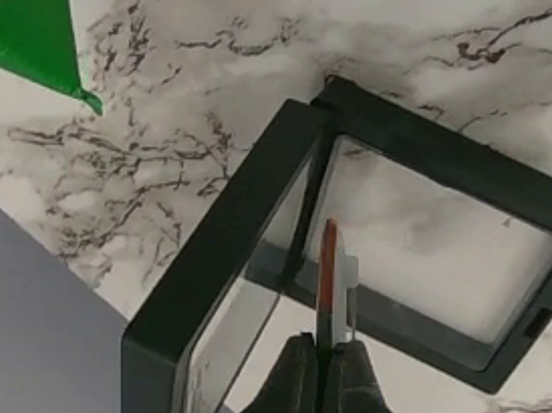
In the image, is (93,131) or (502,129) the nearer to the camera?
(502,129)

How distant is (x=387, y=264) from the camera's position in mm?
207

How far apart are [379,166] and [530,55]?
0.155ft

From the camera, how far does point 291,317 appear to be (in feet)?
0.793

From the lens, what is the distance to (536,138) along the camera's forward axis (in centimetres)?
16.3

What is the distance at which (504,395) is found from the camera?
222 mm

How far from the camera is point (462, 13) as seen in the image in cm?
15.3

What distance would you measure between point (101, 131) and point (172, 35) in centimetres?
4.7

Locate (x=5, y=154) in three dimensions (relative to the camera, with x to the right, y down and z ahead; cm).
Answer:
(-8.3, -1.6, 25.6)

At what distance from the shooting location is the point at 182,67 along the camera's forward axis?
197 millimetres

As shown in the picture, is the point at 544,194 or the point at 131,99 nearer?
the point at 544,194

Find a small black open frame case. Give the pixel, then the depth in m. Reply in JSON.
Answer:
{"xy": [420, 244], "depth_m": 0.197}

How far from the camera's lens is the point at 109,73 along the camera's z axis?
21.1cm

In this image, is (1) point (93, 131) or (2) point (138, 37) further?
(1) point (93, 131)

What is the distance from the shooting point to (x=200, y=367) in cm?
14.4

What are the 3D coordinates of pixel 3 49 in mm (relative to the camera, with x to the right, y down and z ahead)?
(-42, -24, 131)

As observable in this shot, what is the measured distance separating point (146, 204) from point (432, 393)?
0.104m
